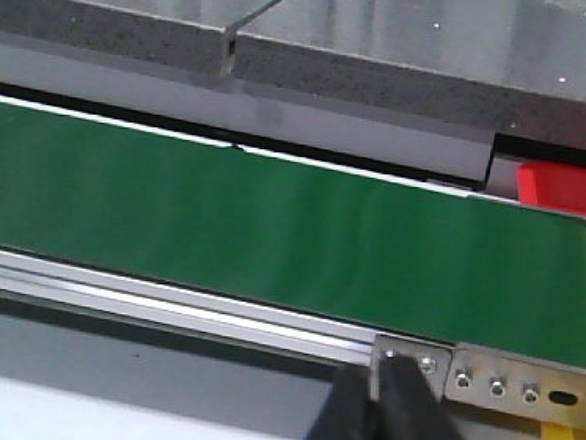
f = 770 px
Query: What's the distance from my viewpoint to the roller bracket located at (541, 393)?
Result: around 316 mm
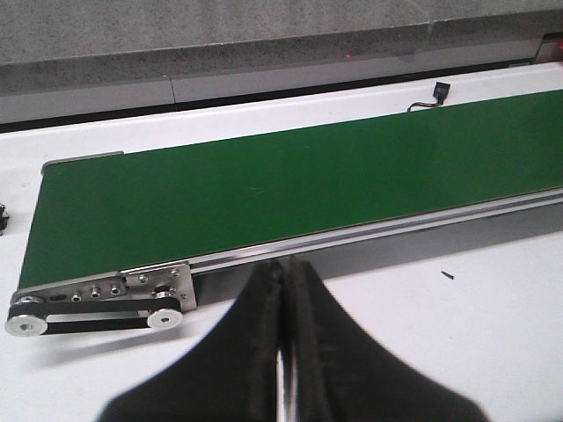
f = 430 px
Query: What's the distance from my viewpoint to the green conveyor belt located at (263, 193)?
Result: around 402 mm
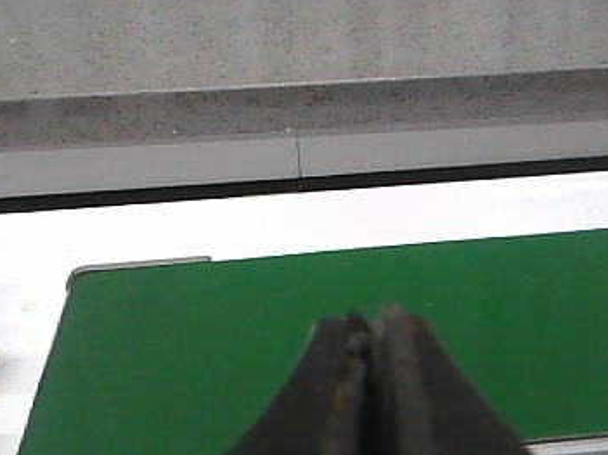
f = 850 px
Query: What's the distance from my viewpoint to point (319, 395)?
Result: around 93 mm
